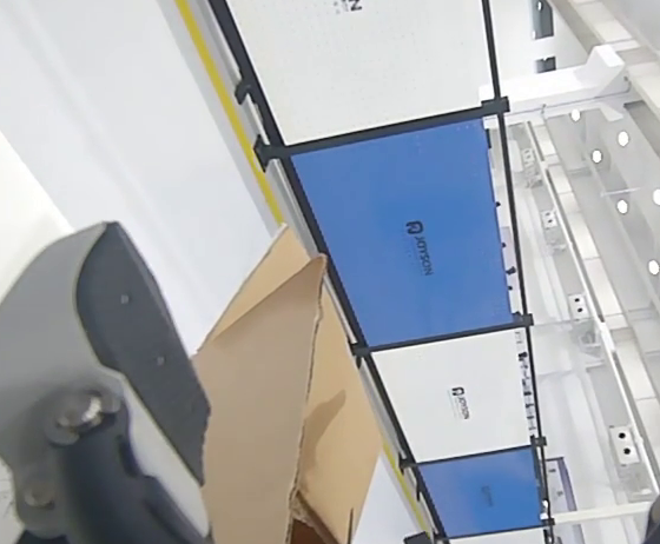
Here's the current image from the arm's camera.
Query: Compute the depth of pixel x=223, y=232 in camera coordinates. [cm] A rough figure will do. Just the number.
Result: 223
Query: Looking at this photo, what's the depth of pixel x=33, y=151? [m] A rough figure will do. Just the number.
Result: 1.38
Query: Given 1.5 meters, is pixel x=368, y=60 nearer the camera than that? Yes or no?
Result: No
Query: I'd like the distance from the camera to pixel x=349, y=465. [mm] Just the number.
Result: 528
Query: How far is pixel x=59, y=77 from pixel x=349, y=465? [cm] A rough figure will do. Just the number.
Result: 137
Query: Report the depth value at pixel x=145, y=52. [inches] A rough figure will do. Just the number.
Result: 75
